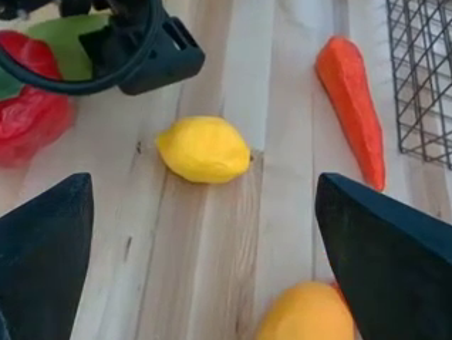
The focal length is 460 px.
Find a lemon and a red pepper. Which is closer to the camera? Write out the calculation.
Lemon: at (205, 152), depth ≈ 32.3 cm
Red pepper: at (12, 124), depth ≈ 26.9 cm
Comparison: 26.9 < 32.3
Answer: red pepper
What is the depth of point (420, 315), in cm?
7.1
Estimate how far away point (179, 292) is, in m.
0.310
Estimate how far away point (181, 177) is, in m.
0.355
